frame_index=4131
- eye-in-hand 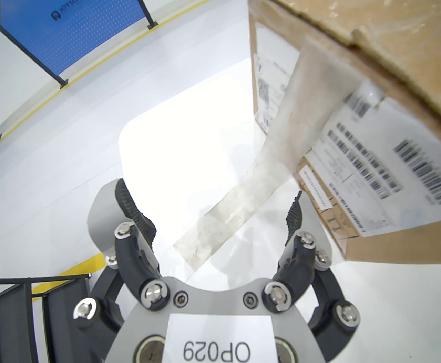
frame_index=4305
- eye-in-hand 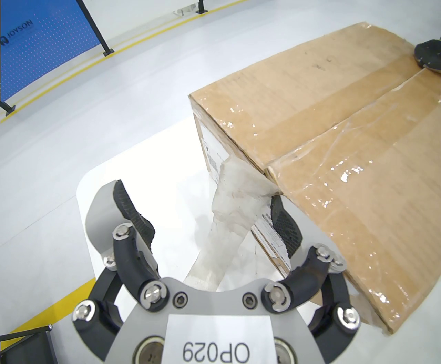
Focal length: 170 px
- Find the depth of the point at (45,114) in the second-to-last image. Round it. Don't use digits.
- one hundred ninety centimetres
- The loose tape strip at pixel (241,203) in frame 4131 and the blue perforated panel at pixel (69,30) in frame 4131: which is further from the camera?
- the blue perforated panel
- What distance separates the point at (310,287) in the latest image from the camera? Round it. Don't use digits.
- seven centimetres
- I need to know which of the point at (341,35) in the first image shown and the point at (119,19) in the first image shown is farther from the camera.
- the point at (119,19) in the first image shown
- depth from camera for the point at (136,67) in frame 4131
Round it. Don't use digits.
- one hundred sixty-seven centimetres
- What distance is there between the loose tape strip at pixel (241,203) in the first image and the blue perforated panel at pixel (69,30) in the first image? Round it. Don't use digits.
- two hundred eighty-five centimetres
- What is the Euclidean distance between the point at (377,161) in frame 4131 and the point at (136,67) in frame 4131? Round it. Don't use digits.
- two hundred twenty centimetres
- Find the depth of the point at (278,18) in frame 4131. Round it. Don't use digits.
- eleven centimetres
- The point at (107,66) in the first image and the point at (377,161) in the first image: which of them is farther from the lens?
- the point at (107,66) in the first image
